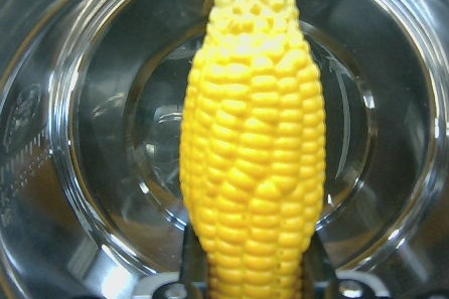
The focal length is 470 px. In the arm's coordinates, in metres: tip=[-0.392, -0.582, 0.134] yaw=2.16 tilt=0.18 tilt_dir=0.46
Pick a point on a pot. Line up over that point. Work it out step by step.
Pot: at (33, 234)
Spot straight below the gripper: (248, 252)
Error right in the image ≈ -0.092 m
Error up in the image ≈ -0.019 m (as if seen from straight overhead; perspective puts the point's pixel above the landing spot)
Image right, in the arm's axes = (cos(yaw), sin(yaw)) = (cos(2.16), sin(2.16)) = (-0.556, 0.831)
Image up, in the arm's axes = (-sin(yaw), cos(yaw)) = (-0.831, -0.556)
Move = error right × image right + error up × image up = -0.092 × (-0.556, 0.831) + (-0.019) × (-0.831, -0.556) = (0.067, -0.066) m
Target = tip + move = (-0.392, -0.582) + (0.067, -0.066) = (-0.325, -0.648) m
Length of the move = √(0.067² + (-0.066)²) = 0.094 m
Lined up already (within 0.02 m)? 0.094 ≥ 0.02, so no
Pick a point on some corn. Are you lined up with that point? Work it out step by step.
Corn: at (253, 138)
Spot straight below the gripper: (248, 252)
Error right in the image ≈ 0.000 m
Error up in the image ≈ 0.053 m
Image right, in the arm's axes = (cos(yaw), sin(yaw)) = (cos(2.16), sin(2.16)) = (-0.556, 0.831)
Image up, in the arm's axes = (-sin(yaw), cos(yaw)) = (-0.831, -0.556)
Move = error right × image right + error up × image up = 0.000 × (-0.556, 0.831) + 0.053 × (-0.831, -0.556) = (-0.044, -0.029) m
Target = tip + move = (-0.392, -0.582) + (-0.044, -0.029) = (-0.436, -0.611) m
Length of the move = √((-0.044)² + (-0.029)²) = 0.053 m
Lined up (within 0.02 m)? 0.053 ≥ 0.02, so no
